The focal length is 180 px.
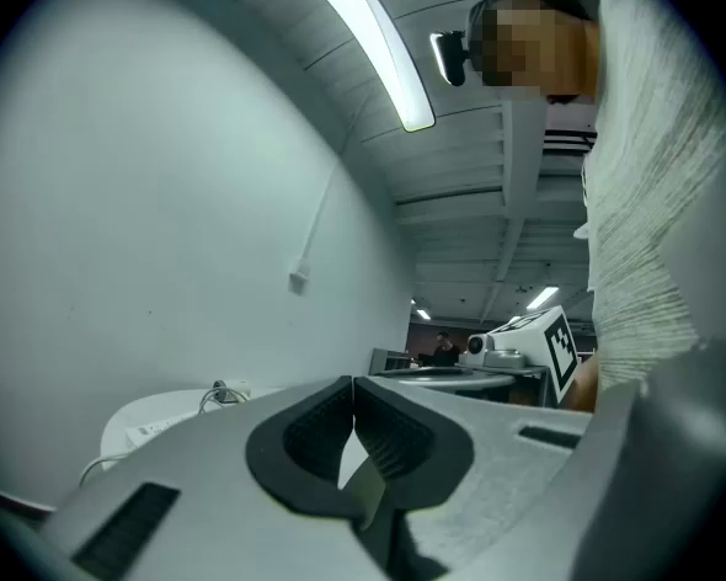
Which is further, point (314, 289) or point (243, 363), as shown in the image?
point (314, 289)

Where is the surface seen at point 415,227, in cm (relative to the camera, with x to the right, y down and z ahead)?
(74.7, -90.0, 252.1)

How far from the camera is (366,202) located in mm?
1442

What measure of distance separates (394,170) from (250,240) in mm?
1593

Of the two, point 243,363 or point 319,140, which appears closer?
point 243,363

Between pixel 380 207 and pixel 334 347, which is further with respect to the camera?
pixel 380 207

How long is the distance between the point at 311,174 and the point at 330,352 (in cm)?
107.4

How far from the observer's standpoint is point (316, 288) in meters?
1.006

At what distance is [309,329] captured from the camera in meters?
0.970

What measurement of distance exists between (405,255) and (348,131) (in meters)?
1.603

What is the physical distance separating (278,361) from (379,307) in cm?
112.9

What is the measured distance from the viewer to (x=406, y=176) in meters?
1.685

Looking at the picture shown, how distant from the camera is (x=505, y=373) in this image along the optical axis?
13.0cm

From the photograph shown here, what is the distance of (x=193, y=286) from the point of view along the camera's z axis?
479 mm

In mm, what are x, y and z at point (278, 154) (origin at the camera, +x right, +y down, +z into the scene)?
(-391, -644, 708)

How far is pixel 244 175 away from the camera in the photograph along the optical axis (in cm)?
58.7

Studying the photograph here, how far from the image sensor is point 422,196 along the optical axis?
73.91 inches
